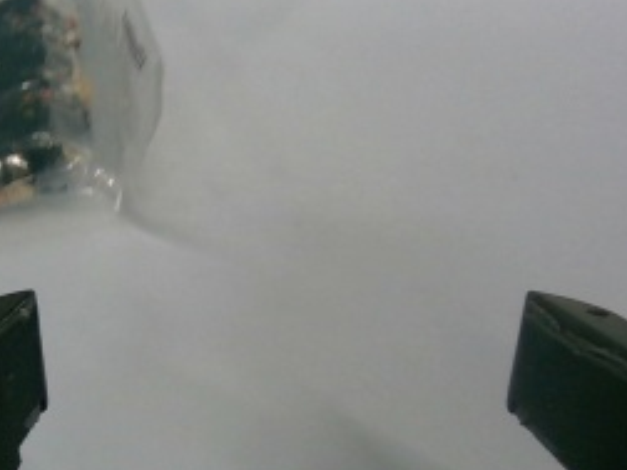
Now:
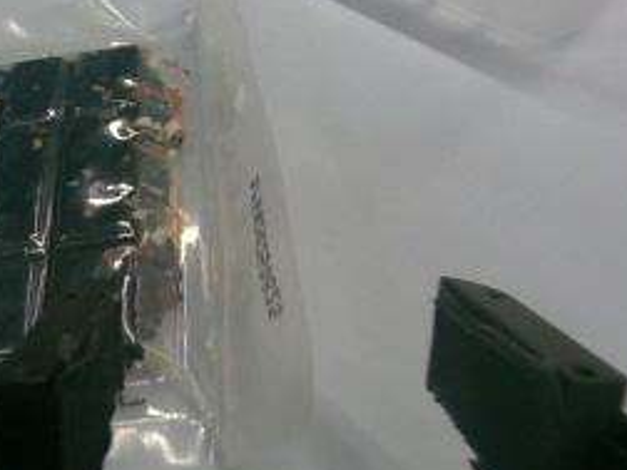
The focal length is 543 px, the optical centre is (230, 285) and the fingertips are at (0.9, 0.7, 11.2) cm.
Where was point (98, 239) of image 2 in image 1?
[18, 95]
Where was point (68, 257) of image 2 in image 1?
out of view
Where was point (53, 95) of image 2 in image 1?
out of view
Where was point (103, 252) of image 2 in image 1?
[22, 99]
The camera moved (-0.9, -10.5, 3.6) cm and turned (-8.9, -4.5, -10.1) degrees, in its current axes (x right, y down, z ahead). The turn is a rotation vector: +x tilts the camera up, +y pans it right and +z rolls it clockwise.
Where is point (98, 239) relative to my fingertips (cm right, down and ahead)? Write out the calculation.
Same point in image 1: (18, 95)
Lens distortion: small
Without the rotation = (18, 95) rotated by (8.9, 4.5, 10.1) degrees = (97, -32)
Shift in y = -32 - 239 = -271 px
Pixels from centre = -32 - 285 = -317 px
Depth = (focal length * move down - pixels from centre * move ahead) / shift = (543 * (-10.5) - (-317) * 3.6) / (-271) = (-5701.5 - (-1141.2)) / (-271) = -4560.3 / (-271) = 16.8 cm
Right of the camera = (x - centre x) * depth / focal length = (98 - 230) * 16.8 / 543 = -4.1 cm
Down from the camera = (y - centre y) * depth / focal length = (239 - 285) * 16.8 / 543 = -1.4 cm
Offset = (right, down, depth) - fingertips = (-4.1, -1.4, 16.8) - (0.9, 0.7, 11.2) = (-5.0, -2.1, 5.6) cm
Would closing now pinch that exact spot? no
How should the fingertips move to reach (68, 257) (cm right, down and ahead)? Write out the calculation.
Same point in image 1: out of view, so can't triangulate
Depth by eye: about 16.5 cm
Right of the camera = (x - centre x) * depth / focal length = (68 - 230) * 16.5 / 543 = -4.9 cm
Down from the camera = (y - centre y) * depth / focal length = (257 - 285) * 16.5 / 543 = -0.9 cm
Offset = (right, down, depth) - fingertips = (-4.9, -0.9, 16.5) - (0.9, 0.7, 11.2) = (-5.8, -1.6, 5.3) cm
Would closing now pinch that exact spot? no
